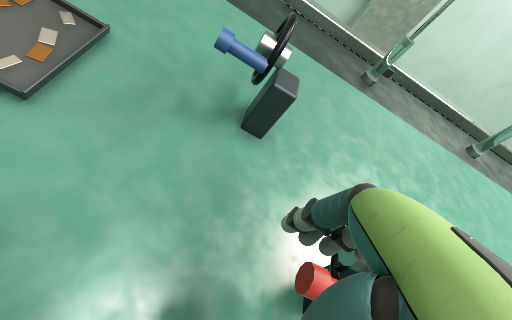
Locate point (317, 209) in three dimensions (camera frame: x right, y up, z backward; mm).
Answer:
(34, -28, -165)

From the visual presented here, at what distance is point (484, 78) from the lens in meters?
2.671

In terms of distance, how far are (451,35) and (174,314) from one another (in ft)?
9.880

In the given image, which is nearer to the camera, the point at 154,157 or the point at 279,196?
the point at 154,157

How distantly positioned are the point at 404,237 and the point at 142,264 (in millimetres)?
295

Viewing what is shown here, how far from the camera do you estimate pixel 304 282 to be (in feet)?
0.796

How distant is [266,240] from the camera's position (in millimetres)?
412

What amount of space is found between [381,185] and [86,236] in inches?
21.53

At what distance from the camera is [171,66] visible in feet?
1.654

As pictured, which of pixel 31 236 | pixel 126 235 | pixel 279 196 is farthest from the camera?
pixel 279 196

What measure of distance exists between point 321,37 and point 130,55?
62.5cm

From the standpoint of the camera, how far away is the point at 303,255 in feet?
1.410

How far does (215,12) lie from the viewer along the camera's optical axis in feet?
2.196

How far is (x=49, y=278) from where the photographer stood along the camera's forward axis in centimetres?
27.3

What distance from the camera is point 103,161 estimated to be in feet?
1.172

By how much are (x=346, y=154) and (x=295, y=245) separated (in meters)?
0.271

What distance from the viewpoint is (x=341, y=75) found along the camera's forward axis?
2.723 feet

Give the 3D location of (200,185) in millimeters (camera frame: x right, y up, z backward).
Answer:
(-76, -35, -407)

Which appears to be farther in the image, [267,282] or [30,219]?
[267,282]

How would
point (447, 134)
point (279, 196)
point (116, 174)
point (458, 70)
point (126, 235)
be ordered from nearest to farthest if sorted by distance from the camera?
point (126, 235) < point (116, 174) < point (279, 196) < point (447, 134) < point (458, 70)

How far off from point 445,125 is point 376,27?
173.1cm

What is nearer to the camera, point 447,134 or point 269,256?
point 269,256

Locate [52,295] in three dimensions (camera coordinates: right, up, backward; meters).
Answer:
(-0.184, -0.122, -0.268)
